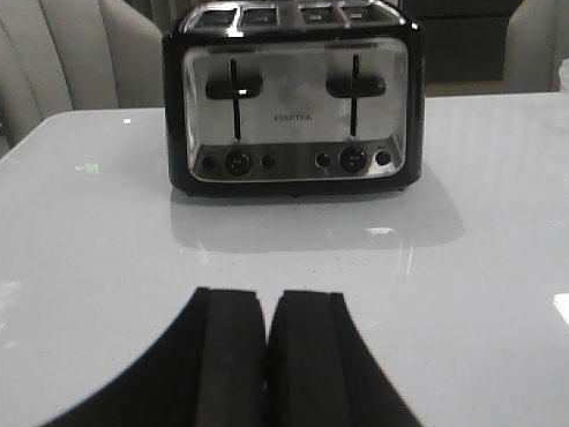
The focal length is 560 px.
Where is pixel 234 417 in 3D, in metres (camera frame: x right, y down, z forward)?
(-0.007, 0.028, 0.079)

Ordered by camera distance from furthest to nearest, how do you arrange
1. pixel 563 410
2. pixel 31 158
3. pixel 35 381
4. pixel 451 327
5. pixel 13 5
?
pixel 13 5 → pixel 31 158 → pixel 451 327 → pixel 35 381 → pixel 563 410

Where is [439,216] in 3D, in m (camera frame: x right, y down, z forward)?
(0.149, 0.003, 0.553)

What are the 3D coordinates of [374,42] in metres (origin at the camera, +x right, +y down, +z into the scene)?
(0.081, -0.155, 0.513)

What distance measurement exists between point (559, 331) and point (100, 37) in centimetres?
140.1

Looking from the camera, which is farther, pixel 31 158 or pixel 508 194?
pixel 31 158

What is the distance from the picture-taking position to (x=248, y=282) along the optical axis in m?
0.459

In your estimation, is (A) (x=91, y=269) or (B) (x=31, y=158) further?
(B) (x=31, y=158)

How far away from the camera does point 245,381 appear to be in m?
0.087

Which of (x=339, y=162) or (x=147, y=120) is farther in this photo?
(x=147, y=120)

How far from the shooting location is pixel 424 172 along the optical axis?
65.0cm

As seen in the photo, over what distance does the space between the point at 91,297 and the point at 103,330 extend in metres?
0.047

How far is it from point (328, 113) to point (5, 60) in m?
1.061

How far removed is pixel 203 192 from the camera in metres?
0.576

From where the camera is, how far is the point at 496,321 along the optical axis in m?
0.410

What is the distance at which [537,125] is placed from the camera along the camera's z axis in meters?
0.779

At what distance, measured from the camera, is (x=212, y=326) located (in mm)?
102

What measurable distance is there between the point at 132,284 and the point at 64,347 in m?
0.081

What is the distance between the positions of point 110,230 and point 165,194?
0.286 feet

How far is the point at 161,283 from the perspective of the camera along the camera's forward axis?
0.459 meters

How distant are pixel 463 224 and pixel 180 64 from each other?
30.4cm

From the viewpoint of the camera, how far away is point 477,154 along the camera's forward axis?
2.286 ft

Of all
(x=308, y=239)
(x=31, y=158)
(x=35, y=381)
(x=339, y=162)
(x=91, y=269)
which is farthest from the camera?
(x=31, y=158)
